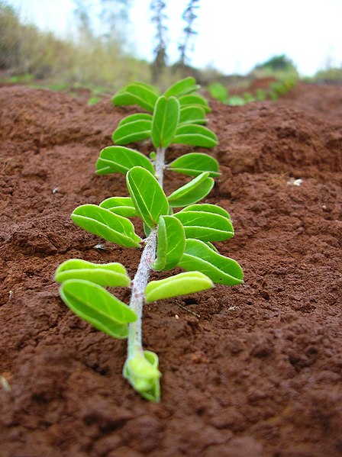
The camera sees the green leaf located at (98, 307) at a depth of 30.0 cm.
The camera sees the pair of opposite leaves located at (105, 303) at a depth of 29.9 cm.
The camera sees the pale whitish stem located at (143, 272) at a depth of 34.6 cm.
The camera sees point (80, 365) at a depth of 30.2 cm.
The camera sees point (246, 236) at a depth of 41.7 cm.
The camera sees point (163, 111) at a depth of 46.3 cm.
